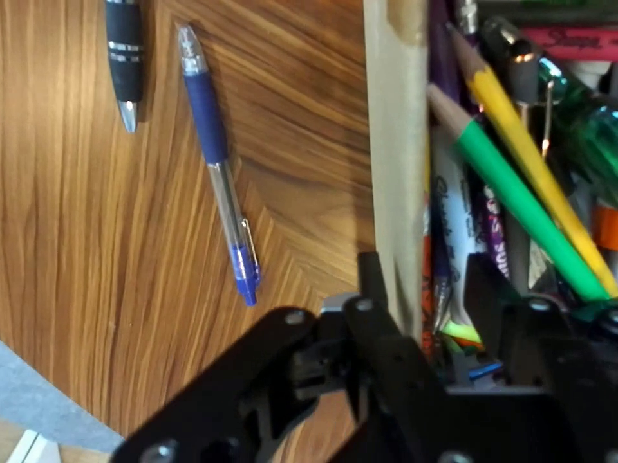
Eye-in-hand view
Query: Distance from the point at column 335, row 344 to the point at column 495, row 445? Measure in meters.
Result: 0.048
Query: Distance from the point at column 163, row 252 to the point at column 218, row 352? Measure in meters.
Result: 0.077
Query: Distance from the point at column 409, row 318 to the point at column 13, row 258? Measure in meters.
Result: 0.217
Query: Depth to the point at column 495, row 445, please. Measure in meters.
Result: 0.078
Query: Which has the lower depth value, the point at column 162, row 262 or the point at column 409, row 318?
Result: point at column 409, row 318
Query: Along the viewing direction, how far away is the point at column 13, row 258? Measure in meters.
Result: 0.260
